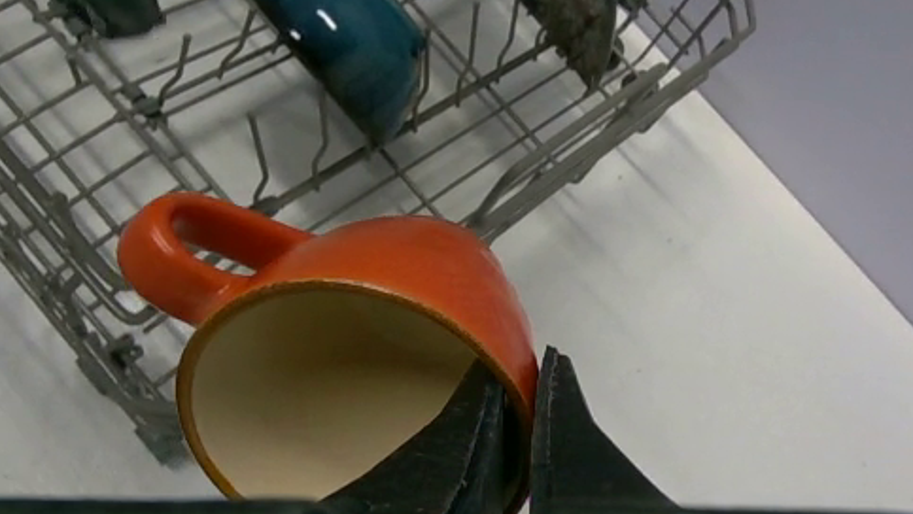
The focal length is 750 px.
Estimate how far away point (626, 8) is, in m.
0.634
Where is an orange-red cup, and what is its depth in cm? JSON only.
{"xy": [324, 356], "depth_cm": 15.5}
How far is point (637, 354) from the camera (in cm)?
58.1
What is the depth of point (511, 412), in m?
0.120
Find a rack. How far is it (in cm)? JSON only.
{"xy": [65, 129], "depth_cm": 47.9}
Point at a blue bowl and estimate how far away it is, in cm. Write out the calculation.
Pixel: (337, 17)
Endpoints: (312, 72), (397, 2)
Span in the image = √((397 − 312)² + (72 − 2)²) = 110 px
Actual span ≈ 6.9 cm
Depth = focal length × actual span ÷ span in the image = 750 × 6.9 ÷ 110 = 47.0 cm
